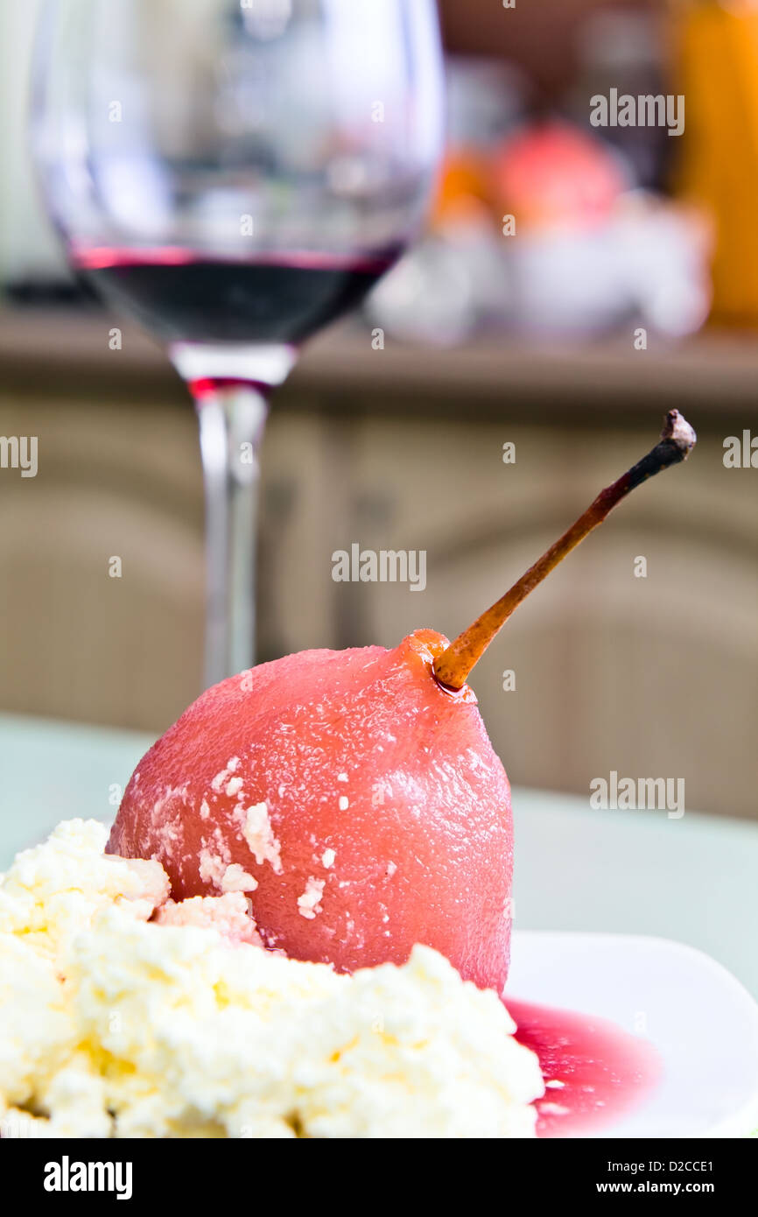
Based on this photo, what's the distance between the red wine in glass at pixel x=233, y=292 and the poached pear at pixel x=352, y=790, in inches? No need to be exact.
approximately 6 in
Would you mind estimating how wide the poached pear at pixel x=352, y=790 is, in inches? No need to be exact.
approximately 2 in
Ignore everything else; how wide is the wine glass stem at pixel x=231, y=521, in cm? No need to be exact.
approximately 1 cm
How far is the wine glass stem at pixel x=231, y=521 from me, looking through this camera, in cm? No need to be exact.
approximately 46 cm
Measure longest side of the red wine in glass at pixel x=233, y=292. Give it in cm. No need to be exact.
approximately 6 cm
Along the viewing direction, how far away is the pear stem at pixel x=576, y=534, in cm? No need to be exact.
approximately 33 cm
